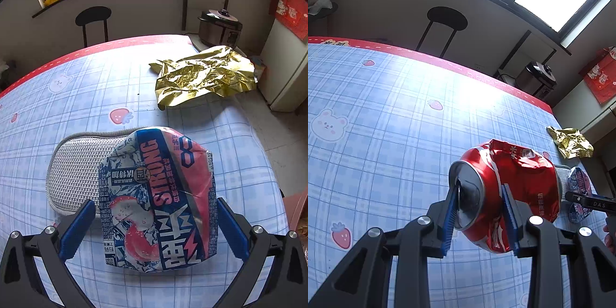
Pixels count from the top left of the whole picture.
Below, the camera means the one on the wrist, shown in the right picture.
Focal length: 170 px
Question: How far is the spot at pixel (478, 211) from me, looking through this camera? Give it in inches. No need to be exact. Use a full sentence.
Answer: The distance from the camera to the spot at pixel (478, 211) is 4 in.

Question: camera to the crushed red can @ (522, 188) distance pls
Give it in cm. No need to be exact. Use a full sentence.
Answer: From the viewpoint of this photo, the crushed red can @ (522, 188) is 11 cm away.

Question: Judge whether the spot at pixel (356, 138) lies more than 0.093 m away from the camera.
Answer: yep

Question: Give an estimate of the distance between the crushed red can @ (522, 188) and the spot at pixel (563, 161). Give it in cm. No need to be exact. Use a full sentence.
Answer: A string stretched from the crushed red can @ (522, 188) to the spot at pixel (563, 161) would measure 34 cm.

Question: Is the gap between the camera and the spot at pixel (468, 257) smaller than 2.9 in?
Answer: nope

